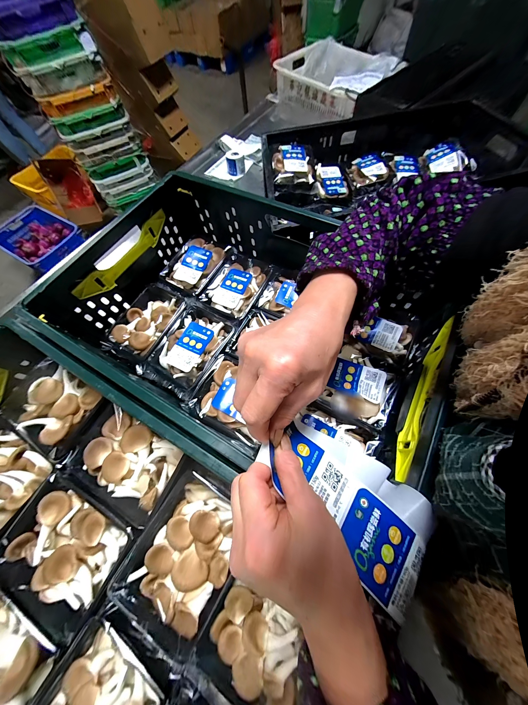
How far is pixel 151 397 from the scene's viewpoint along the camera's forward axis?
0.274m

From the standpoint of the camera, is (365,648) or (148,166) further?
(148,166)

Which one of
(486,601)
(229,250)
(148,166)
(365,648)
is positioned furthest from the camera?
(148,166)

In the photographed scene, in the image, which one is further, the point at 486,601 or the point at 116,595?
the point at 116,595

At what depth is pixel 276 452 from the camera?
187 mm

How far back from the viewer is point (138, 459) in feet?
1.088

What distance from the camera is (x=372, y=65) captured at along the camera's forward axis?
1.173 metres

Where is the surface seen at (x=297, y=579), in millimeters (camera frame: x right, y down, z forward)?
(19, 131, 128)

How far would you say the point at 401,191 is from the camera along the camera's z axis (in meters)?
0.240

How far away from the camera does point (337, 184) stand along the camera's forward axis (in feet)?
2.156

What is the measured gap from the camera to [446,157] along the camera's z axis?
2.121ft

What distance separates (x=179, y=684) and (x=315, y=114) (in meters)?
1.836

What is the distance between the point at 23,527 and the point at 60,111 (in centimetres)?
190.6

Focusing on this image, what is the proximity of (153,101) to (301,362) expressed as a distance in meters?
2.273

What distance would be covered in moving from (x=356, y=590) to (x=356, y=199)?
2.612 feet

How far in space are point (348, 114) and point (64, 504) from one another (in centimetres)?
173.6

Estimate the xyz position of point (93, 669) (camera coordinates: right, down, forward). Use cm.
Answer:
(-18.8, 35.1, 24.7)

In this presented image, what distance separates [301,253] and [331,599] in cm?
51.6

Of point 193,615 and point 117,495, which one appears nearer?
point 193,615

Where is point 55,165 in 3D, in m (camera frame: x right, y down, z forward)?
(-1.470, -1.320, 1.575)

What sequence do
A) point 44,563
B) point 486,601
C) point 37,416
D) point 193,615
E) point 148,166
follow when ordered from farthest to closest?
point 148,166, point 37,416, point 44,563, point 193,615, point 486,601

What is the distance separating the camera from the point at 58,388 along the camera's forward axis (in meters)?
0.372

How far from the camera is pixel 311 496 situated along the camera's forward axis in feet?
0.540
